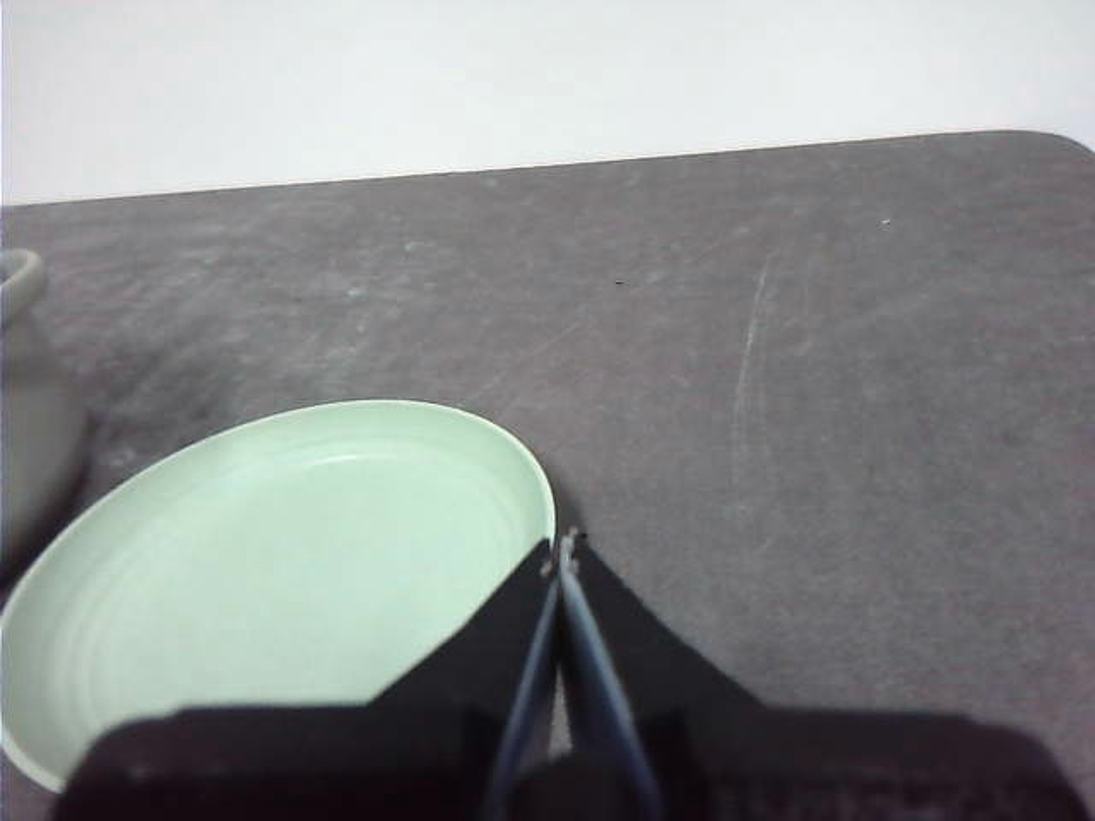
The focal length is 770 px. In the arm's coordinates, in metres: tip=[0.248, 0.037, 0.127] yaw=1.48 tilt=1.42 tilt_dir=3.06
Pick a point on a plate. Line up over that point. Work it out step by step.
Plate: pixel (295, 556)
Where the gripper would land: below the image
Gap right in the image ≈ -0.116 m
Gap up in the image ≈ 0.141 m
Image right, in the arm's axes = (cos(yaw), sin(yaw)) = (cos(1.48), sin(1.48)) = (0.091, 0.996)
Image up, in the arm's axes = (-sin(yaw), cos(yaw)) = (-0.996, 0.091)
Move = gap right · image right + gap up · image up = -0.116 · (0.091, 0.996) + 0.141 · (-0.996, 0.091) = (-0.151, -0.103) m
Target = tip + move = (0.248, 0.037) + (-0.151, -0.103) = (0.097, -0.066) m
Length of the move = √((-0.151)² + (-0.103)²) = 0.183 m
Lined up to begin with (within 0.02 m)? 0.183 ≥ 0.02, so no
